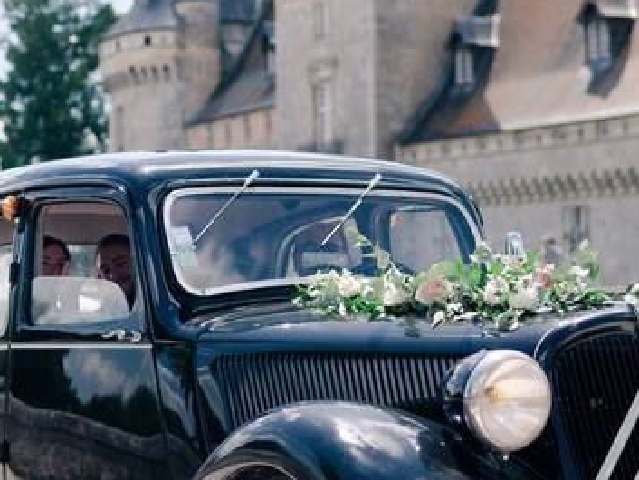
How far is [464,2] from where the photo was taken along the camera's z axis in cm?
5673

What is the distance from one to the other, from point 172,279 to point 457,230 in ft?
4.23

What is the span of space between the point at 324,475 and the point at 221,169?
1.99 meters

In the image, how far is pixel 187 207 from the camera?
19.1 feet

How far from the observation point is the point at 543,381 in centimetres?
431

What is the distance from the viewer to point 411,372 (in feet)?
15.5

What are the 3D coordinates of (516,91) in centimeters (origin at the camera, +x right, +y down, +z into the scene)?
(635, -480, 5166)

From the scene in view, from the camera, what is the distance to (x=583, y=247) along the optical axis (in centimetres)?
514

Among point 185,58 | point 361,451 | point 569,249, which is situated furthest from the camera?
point 185,58

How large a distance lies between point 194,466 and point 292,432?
2.85 ft

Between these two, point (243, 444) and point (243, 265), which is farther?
point (243, 265)

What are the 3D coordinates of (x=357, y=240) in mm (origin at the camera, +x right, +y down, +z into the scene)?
(142, 1, 5966)

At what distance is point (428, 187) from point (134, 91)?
214 ft

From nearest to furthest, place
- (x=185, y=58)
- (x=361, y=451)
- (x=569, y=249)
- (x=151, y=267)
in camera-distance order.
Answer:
(x=361, y=451) < (x=151, y=267) < (x=569, y=249) < (x=185, y=58)

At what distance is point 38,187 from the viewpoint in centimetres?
647

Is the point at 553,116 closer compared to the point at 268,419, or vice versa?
the point at 268,419

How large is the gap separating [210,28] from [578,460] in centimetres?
6597

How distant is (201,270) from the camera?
5667mm

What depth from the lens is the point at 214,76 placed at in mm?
69317

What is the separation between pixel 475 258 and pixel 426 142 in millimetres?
49123

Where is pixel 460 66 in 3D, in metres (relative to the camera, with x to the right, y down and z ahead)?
(4.86, -6.02, 55.20)

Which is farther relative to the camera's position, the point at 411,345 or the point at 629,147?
the point at 629,147

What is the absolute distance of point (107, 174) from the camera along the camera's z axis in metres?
6.00
